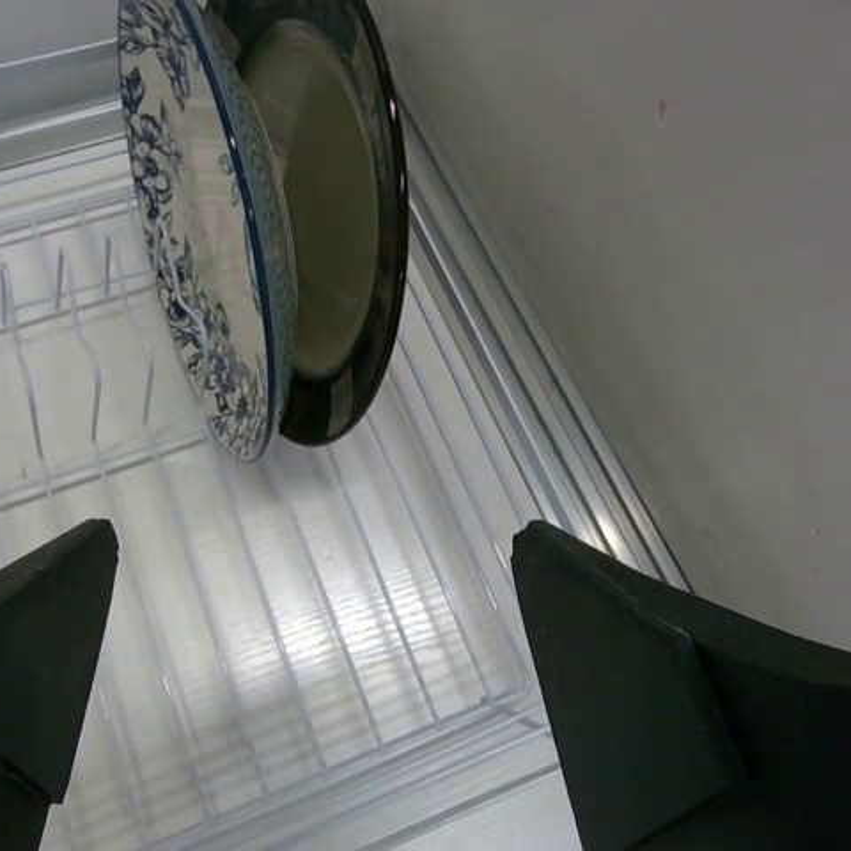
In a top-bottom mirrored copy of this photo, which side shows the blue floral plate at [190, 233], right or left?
Left.
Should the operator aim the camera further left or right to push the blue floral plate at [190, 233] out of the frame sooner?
Right.
